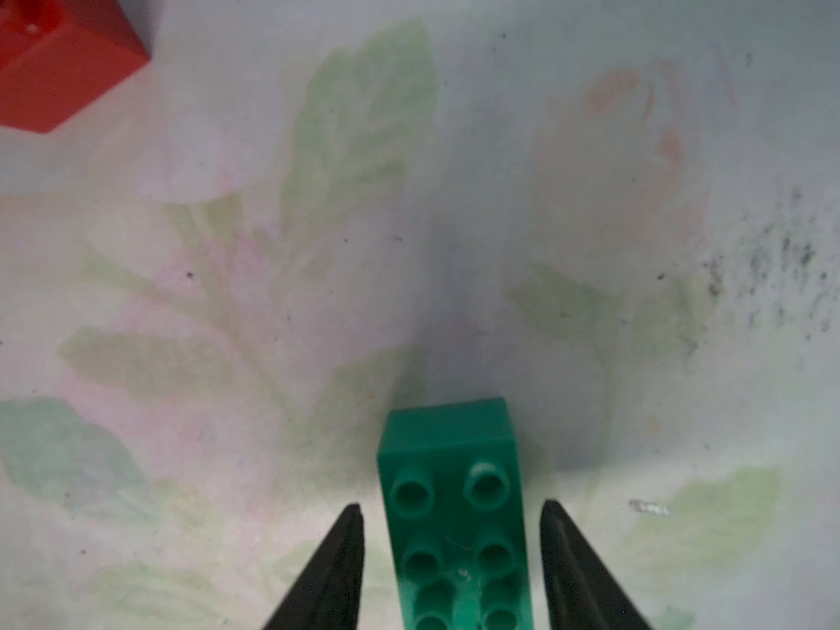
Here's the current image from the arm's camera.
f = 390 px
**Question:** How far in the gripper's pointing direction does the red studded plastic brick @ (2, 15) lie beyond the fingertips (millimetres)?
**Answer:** About 21 mm

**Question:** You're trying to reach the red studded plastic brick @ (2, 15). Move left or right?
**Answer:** Left

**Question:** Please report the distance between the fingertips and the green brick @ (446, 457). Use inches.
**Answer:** About 0.8 in

